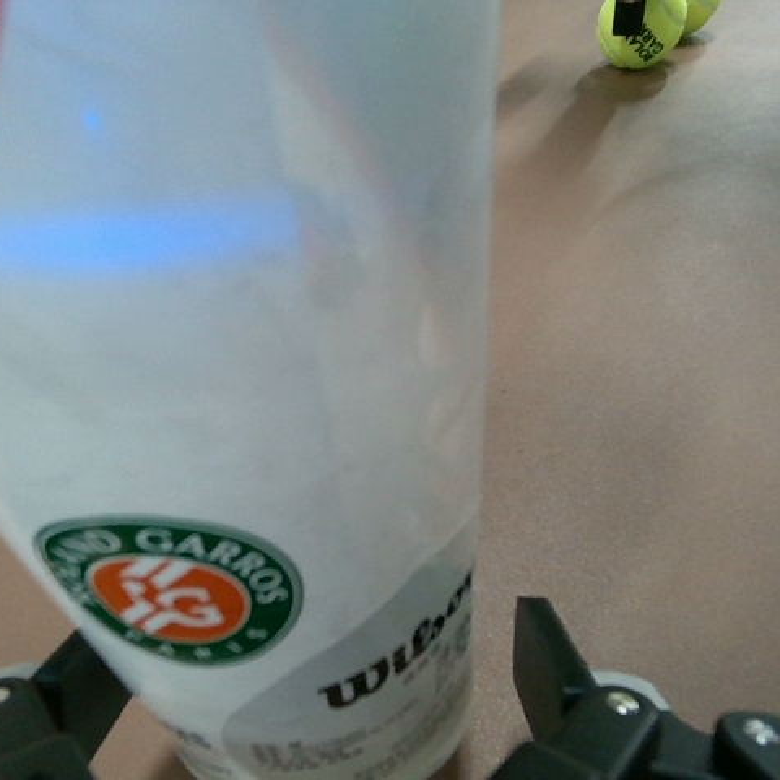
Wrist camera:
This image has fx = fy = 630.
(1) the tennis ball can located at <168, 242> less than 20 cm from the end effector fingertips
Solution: yes
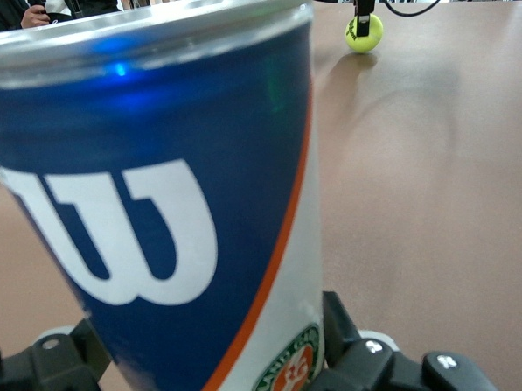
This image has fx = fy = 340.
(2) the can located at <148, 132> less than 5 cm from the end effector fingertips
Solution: no
